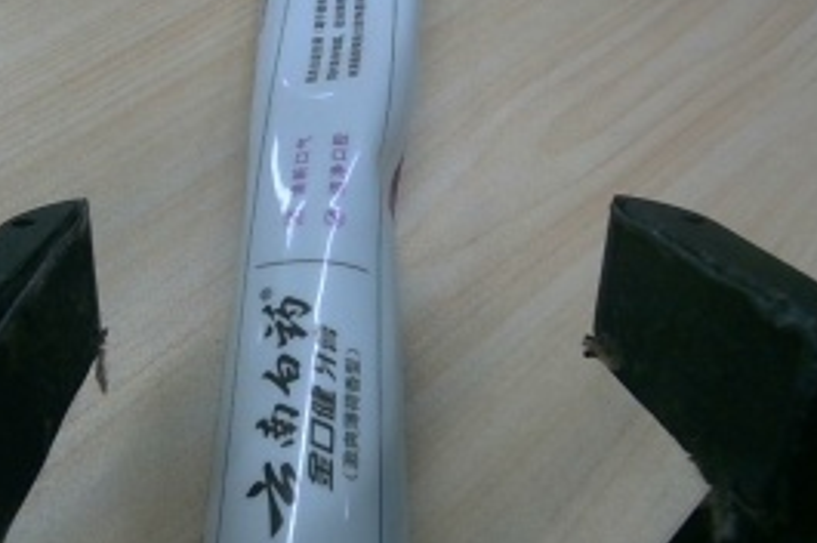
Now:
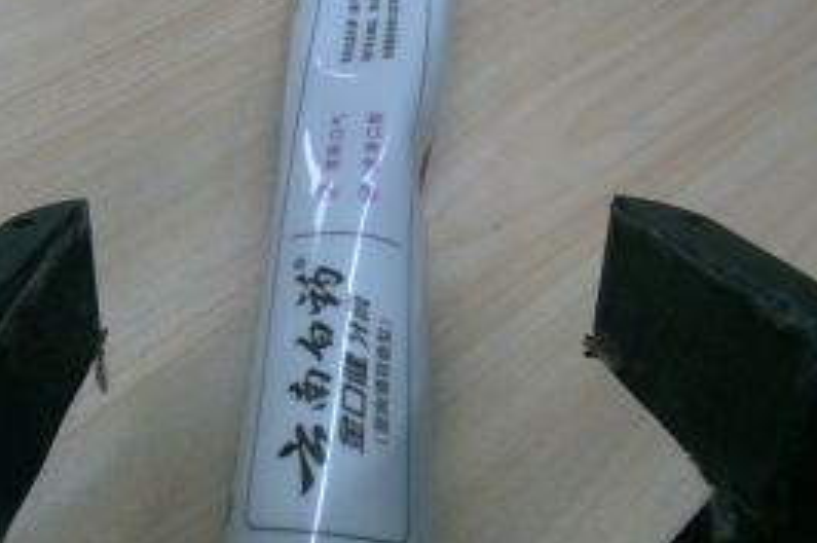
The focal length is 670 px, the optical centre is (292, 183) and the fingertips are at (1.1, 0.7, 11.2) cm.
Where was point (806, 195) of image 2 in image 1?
[783, 194]
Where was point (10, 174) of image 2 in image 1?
out of view
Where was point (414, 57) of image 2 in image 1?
[380, 73]
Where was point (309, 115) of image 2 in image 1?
[275, 138]
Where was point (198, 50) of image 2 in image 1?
[166, 71]
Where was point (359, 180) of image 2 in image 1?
[325, 205]
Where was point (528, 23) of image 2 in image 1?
[499, 30]
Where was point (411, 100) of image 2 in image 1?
[377, 119]
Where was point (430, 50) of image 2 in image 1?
[396, 66]
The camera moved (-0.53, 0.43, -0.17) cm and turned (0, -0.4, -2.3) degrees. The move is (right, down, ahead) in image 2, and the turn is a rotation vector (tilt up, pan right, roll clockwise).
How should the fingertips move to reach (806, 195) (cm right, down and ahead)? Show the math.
Match in image 1: (783, 194)
Lens distortion: small
Corrected for the turn = (783, 194) rotated by (0, 0.4, 2.3) degrees = (789, 214)
Disparity in y = 214 - 195 = 19 px
Pixels from centre = 214 - 183 = 31 px
Depth = (focal length × move down - pixels from centre × move ahead) / disparity = (670 × 0.43 - 31 × (-0.17)) / 19 = (288.1 - (-5.27)) / 19 = 293.37 / 19 = 15.4 cm
Right of the camera ≈ 12.0 cm
Down from the camera ≈ 0.3 cm
Offset = (right, down, depth) - fingertips = (12.0, 0.3, 15.4) - (1.1, 0.7, 11.2) = (10.9, -0.4, 4.2) cm
Would the fingertips close on that exact spot? no
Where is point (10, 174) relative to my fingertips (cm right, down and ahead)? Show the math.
Match in image 1: out of view, so can't triangulate
Depth by eye ≈ 14.2 cm
Right of the camera = (x - centre x) × depth / focal length = (10 - 292) × 14.2 / 670 = -6.0 cm
Down from the camera = (y - centre y) × depth / focal length = (174 - 183) × 14.2 / 670 = -0.2 cm
Offset = (right, down, depth) - fingertips = (-6.0, -0.2, 14.2) - (1.1, 0.7, 11.2) = (-7.1, -0.9, 3.0) cm
Would the fingertips close on that exact spot? no
